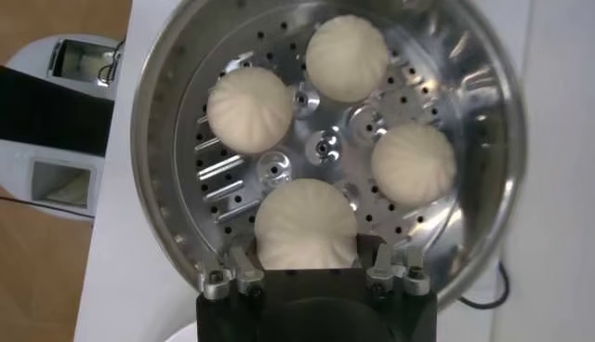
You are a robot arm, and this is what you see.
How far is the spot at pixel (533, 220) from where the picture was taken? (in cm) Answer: 46.2 centimeters
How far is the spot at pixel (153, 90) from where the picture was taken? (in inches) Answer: 9.1 inches
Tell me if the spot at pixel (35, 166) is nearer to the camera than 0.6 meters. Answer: No
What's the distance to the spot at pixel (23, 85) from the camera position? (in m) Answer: 0.704 meters
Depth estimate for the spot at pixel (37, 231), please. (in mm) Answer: 1148 millimeters
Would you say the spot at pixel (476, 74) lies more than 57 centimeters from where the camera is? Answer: No
